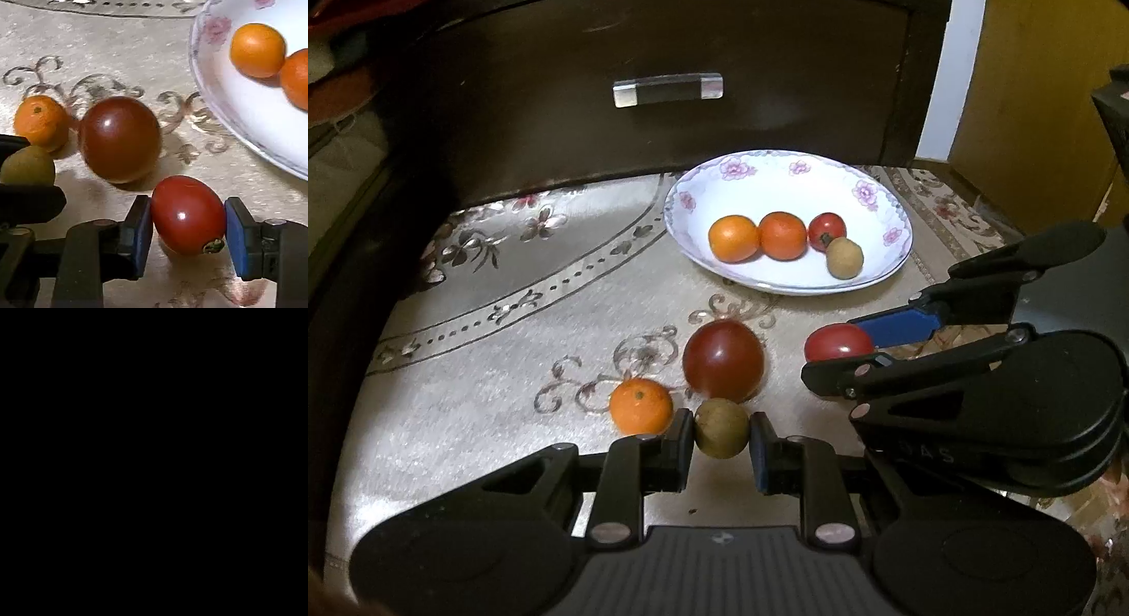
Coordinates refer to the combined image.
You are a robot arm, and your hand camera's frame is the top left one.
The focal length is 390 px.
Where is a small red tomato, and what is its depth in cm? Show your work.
Location: (187, 214)
Edge pixels: (182, 175), (194, 254)
Size in the image = √((194 - 182)² + (254 - 175)²) = 80 px
Actual size ≈ 2.9 cm
Depth = focal length × actual size / size in the image = 390 × 2.9 / 80 = 14.1 cm
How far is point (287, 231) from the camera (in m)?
0.096
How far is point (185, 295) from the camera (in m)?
0.159
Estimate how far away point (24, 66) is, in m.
0.244
